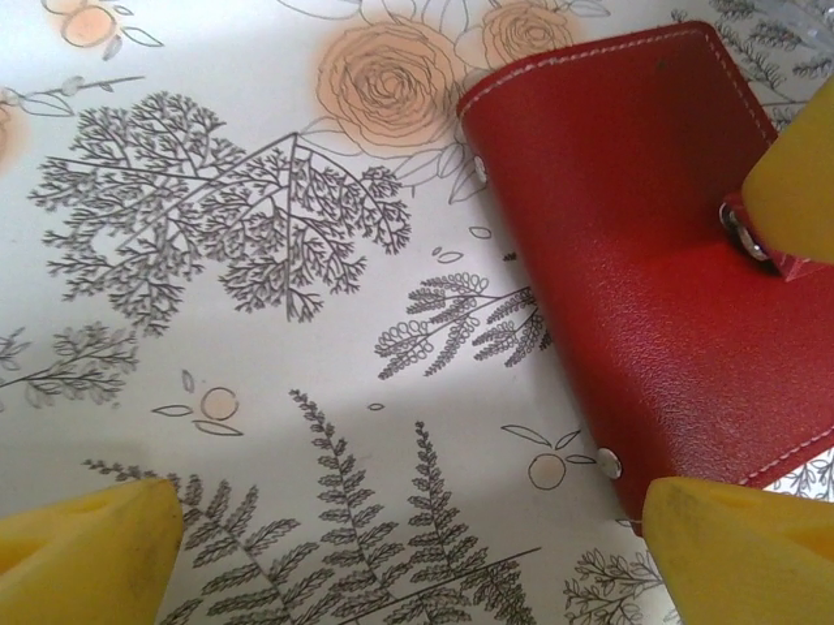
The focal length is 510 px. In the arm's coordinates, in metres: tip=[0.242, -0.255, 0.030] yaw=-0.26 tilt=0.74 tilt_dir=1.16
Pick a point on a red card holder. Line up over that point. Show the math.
Red card holder: at (613, 143)
Where the gripper would land: (420, 493)
Offset right in the image ≈ 0.042 m
Offset up in the image ≈ 0.075 m
Image right, in the arm's axes = (cos(yaw), sin(yaw)) = (cos(-0.26), sin(-0.26)) = (0.966, -0.257)
Image up, in the arm's axes = (-sin(yaw), cos(yaw)) = (0.257, 0.966)
Move = offset right * image right + offset up * image up = 0.042 * (0.966, -0.257) + 0.075 * (0.257, 0.966) = (0.060, 0.062) m
Goal = tip + move = (0.242, -0.255) + (0.060, 0.062) = (0.302, -0.193) m
Distance to move = sqrt(0.060^2 + 0.062^2) = 0.086 m
Lined up to begin with (within 0.02 m)? 0.086 >= 0.02, so no
